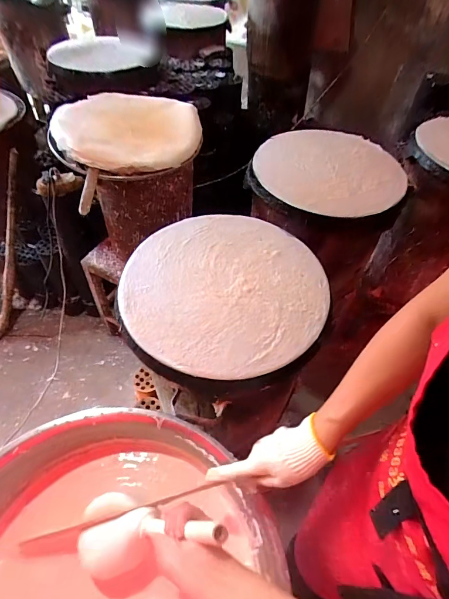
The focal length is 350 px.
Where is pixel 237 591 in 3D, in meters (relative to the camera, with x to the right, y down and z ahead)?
(0.012, 0.279, 0.339)

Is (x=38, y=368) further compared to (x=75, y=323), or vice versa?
(x=75, y=323)

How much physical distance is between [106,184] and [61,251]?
46.0 cm

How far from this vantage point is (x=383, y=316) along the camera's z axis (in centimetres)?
139.9

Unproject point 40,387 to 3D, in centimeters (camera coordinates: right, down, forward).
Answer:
(-72.2, 34.3, 138.6)

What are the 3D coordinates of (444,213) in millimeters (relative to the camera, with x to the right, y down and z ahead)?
(639, -252, 1031)

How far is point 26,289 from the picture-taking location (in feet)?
5.129

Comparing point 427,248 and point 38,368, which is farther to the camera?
point 38,368

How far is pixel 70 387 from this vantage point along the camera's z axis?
1387 mm

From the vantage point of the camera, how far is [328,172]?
902mm

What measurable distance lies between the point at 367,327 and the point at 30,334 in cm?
141.1

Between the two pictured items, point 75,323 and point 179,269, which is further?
point 75,323

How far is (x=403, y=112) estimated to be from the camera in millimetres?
2311

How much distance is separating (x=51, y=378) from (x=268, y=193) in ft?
3.679

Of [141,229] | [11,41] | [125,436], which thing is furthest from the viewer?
[11,41]

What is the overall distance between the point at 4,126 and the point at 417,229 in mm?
1423

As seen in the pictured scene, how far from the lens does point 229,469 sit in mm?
510

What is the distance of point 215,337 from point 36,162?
1.244 meters

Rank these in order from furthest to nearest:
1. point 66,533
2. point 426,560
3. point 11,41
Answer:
point 11,41, point 66,533, point 426,560

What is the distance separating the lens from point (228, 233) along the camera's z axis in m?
0.734

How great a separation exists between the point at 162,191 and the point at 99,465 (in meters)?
0.660

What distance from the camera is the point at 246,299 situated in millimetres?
620

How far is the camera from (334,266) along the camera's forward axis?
98.5cm
